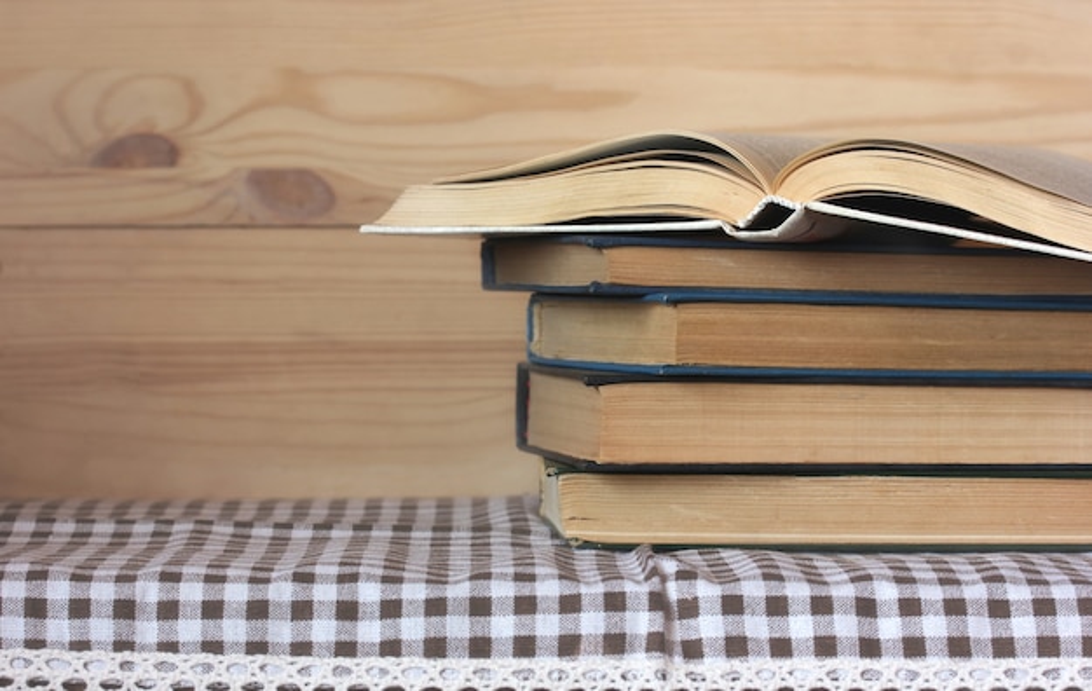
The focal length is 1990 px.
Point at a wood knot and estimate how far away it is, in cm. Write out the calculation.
Position in the image: (290, 192)
Edge pixels: (246, 182), (334, 201)
Apparent size = sqrt((334 - 246)^2 + (201 - 182)^2) = 90 px
Actual size ≈ 3.7 cm
Depth = focal length * actual size / apparent size = 1990 * 3.7 / 90 = 81.8 cm
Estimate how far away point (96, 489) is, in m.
0.821
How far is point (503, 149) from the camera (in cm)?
82.5
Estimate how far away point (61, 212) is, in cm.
81.5
